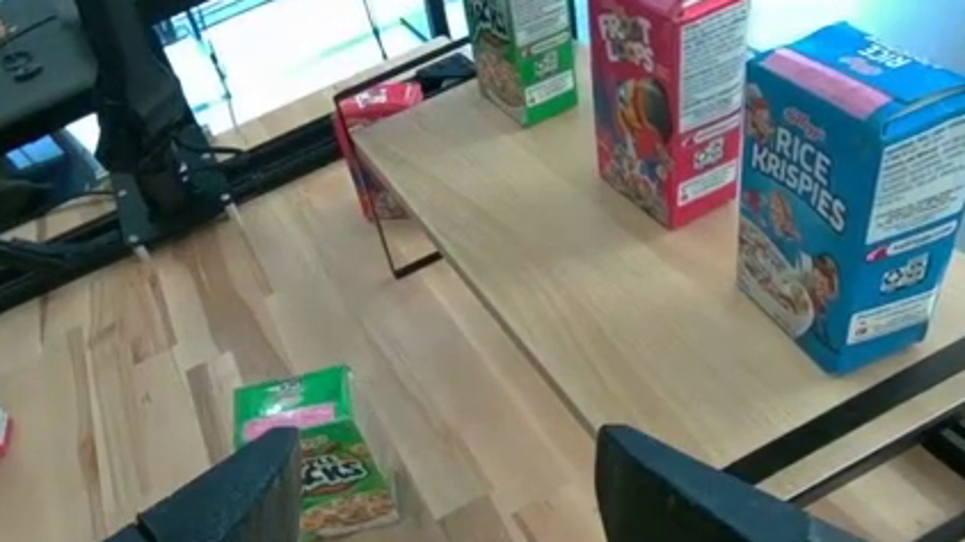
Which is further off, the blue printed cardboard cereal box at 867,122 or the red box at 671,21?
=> That's the red box.
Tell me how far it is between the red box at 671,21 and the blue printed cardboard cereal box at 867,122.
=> 116 millimetres
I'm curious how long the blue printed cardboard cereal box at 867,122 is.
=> I make the blue printed cardboard cereal box at 867,122 about 126 millimetres.
